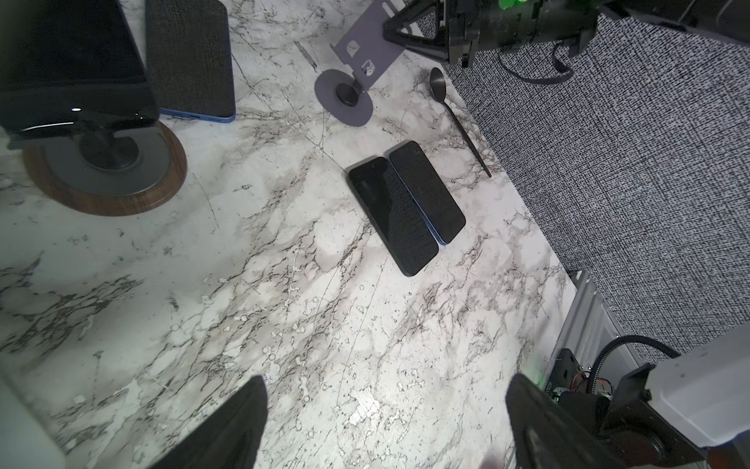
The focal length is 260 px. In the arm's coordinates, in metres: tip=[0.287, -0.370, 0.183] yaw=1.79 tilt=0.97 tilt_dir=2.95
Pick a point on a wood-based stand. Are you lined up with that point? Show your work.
Wood-based stand: at (106, 174)
Where the gripper would land if lowered straight down: (284, 371)
Gap right in the picture ≈ -0.152 m
Gap up in the picture ≈ 0.134 m
Picture right, in the arm's axes = (cos(yaw), sin(yaw)) = (cos(1.79), sin(1.79)) = (-0.217, 0.976)
Picture up, in the arm's axes = (-sin(yaw), cos(yaw)) = (-0.976, -0.217)
Move = gap right * picture right + gap up * picture up = -0.152 * (-0.217, 0.976) + 0.134 * (-0.976, -0.217) = (-0.098, -0.177) m
New position = tip + move = (0.287, -0.370) + (-0.098, -0.177) = (0.189, -0.547) m
Distance to move = sqrt((-0.098)^2 + (-0.177)^2) = 0.202 m
Lined up (within 0.02 m)? 0.202 >= 0.02, so no
